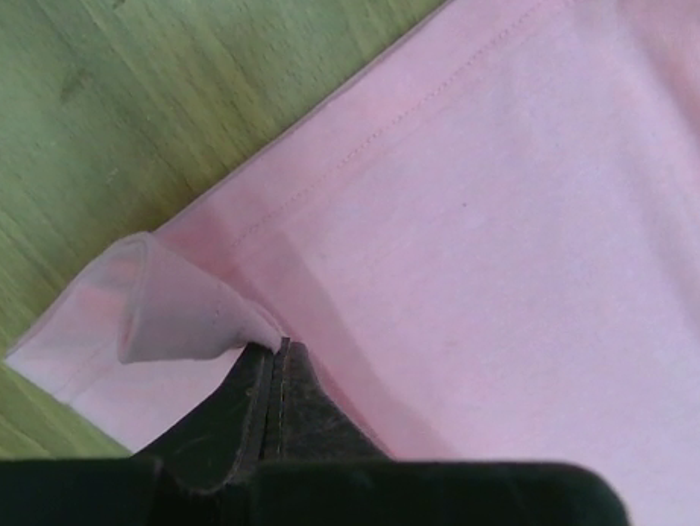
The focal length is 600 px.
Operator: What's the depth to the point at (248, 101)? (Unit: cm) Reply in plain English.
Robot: Depth: 17.1 cm.
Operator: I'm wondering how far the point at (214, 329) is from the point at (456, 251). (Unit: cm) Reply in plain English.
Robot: I get 9.4 cm.
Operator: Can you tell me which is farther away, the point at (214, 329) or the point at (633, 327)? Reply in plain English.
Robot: Looks like the point at (633, 327).
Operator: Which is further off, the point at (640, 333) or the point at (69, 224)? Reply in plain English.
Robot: The more distant is the point at (640, 333).
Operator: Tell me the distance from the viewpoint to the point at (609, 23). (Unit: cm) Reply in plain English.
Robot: That's 18.8 cm.
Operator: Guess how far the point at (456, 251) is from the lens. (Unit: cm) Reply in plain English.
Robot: That's 20.2 cm.
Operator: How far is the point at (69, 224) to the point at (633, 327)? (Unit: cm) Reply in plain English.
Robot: I get 20.1 cm.
